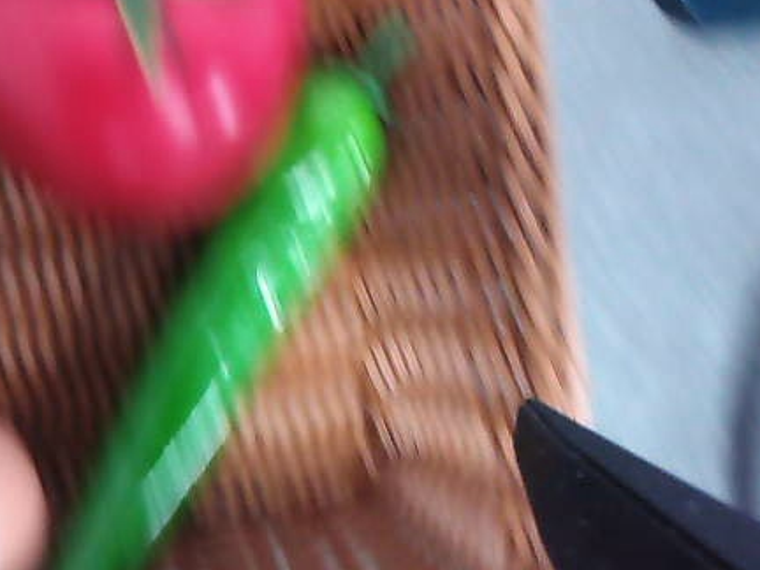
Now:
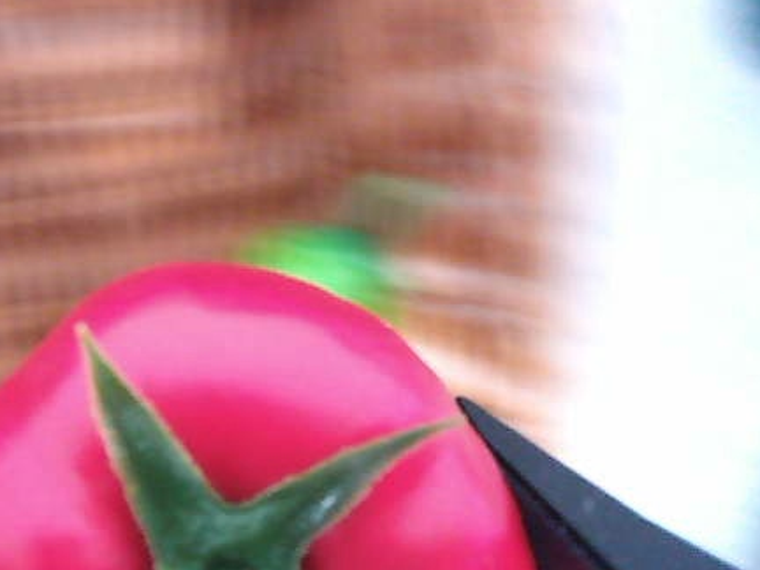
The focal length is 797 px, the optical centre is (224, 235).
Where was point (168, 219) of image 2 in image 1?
hidden
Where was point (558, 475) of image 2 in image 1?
on the gripper
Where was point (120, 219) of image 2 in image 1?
hidden
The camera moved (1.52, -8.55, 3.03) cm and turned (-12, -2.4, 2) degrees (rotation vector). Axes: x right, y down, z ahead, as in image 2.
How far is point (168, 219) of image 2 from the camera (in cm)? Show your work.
Same point in image 1: hidden, so can't triangulate
Estimated depth: about 18.3 cm
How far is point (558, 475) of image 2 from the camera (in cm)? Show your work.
Same point in image 1: it moves with the camera, so can't triangulate
Estimated depth: about 9.6 cm
